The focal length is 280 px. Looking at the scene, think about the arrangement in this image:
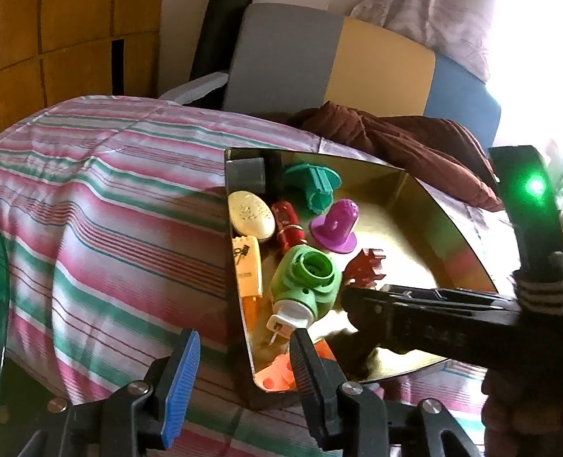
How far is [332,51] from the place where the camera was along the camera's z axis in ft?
2.86

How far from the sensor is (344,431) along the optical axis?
0.06m

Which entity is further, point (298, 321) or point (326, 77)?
point (326, 77)

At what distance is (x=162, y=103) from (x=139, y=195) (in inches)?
14.88

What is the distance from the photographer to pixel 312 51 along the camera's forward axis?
0.88m

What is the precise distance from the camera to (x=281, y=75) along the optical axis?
3.083 ft

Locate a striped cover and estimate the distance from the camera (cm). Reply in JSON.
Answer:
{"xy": [115, 217], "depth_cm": 26.7}

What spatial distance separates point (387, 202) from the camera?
40.4 centimetres

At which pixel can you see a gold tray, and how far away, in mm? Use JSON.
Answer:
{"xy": [408, 199], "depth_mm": 386}

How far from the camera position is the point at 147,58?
107.6 centimetres

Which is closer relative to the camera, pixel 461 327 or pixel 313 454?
pixel 461 327

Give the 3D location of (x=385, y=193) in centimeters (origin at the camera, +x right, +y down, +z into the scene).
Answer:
(16.0, -5.6, 40.6)

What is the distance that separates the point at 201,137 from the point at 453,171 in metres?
0.51

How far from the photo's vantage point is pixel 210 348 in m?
0.19

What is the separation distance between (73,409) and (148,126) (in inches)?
19.87

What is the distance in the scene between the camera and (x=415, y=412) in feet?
0.20

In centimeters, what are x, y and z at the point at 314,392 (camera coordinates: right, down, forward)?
(1.1, 4.7, 7.1)

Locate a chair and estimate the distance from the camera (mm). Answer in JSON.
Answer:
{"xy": [282, 59], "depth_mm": 913}

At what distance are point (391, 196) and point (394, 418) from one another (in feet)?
1.27

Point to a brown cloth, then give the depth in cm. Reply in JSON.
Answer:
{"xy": [399, 136], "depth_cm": 55.8}

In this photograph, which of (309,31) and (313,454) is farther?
(309,31)
